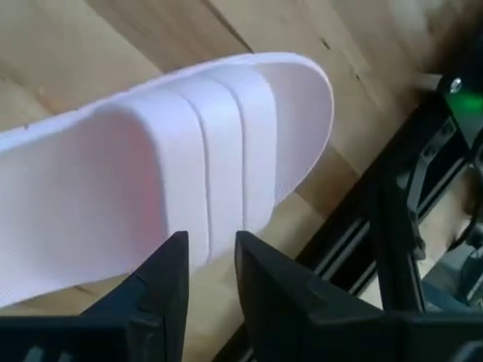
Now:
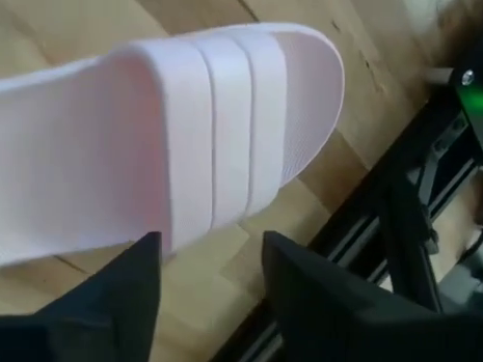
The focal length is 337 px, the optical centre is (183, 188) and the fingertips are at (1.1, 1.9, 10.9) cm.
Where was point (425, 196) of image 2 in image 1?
[413, 201]
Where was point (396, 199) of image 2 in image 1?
[387, 202]
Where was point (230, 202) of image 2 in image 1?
[225, 235]
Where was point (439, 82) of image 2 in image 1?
[428, 89]
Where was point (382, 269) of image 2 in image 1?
[372, 270]
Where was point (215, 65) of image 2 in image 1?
[204, 112]
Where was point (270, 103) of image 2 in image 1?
[261, 140]
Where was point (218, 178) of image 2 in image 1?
[213, 214]
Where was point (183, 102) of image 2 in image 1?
[176, 152]
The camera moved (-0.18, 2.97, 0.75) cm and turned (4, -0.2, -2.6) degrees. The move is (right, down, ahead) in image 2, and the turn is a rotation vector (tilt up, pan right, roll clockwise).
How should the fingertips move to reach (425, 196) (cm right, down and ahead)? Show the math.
Same point in image 1: (413, 201)
Lens distortion: small
Without the rotation = (413, 201) rotated by (-4, 0.2, 2.6) degrees = (415, 235)
Parallax in y = 235 - 196 = 39 px
Pixels from centre = 235 - 188 = 47 px
Depth = (focal length × move down - pixels from centre × move ahead) / parallax = (337 × 2.97 - 47 × 0.75) / 39 = (1000.89 - 35.25) / 39 = 965.64 / 39 = 24.8 cm
Right of the camera ≈ 18.0 cm
Down from the camera ≈ 0.6 cm
Offset = (right, down, depth) - fingertips = (18.0, 0.6, 24.8) - (1.1, 1.9, 10.9) = (16.9, -1.3, 13.9) cm
Between the fingers? no
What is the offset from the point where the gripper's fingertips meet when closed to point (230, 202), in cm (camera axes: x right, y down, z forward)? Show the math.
Same point in image 1: (225, 235)
Lens distortion: small
Without the rotation = (225, 235) rotated by (-4, 0.2, 2.6) degrees = (224, 261)
Parallax in y = 261 - 202 = 59 px
Pixels from centre = 261 - 188 = 73 px
Depth = (focal length × move down - pixels from centre × move ahead) / parallax = (337 × 2.97 - 73 × 0.75) / 59 = (1000.89 - 54.75) / 59 = 946.14 / 59 = 16.0 cm
Right of the camera = (x - centre x) × depth / focal length = (230 - 183) × 16.0 / 337 = 2.2 cm
Down from the camera = (y - centre y) × depth / focal length = (202 - 188) × 16.0 / 337 = 0.7 cm
Offset = (right, down, depth) - fingertips = (2.2, 0.7, 16.0) - (1.1, 1.9, 10.9) = (1.1, -1.2, 5.1) cm
Between the fingers? no
